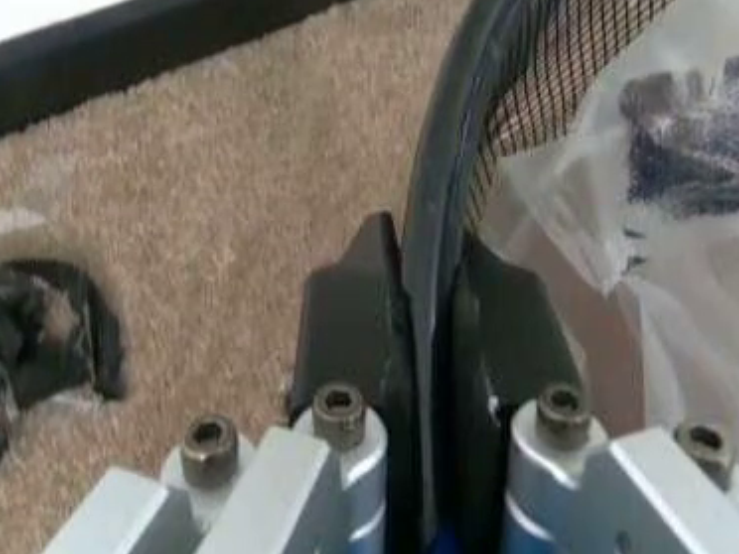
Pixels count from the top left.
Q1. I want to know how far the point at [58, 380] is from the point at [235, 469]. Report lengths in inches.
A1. Approximately 10.8 in

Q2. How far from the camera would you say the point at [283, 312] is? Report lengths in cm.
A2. Approximately 37.5 cm

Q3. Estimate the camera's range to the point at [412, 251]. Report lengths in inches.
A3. Approximately 4.7 in

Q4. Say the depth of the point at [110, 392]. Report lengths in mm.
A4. Approximately 331 mm

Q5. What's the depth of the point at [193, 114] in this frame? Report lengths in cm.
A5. Approximately 38.6 cm

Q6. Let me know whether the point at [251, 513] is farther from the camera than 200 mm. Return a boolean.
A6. False

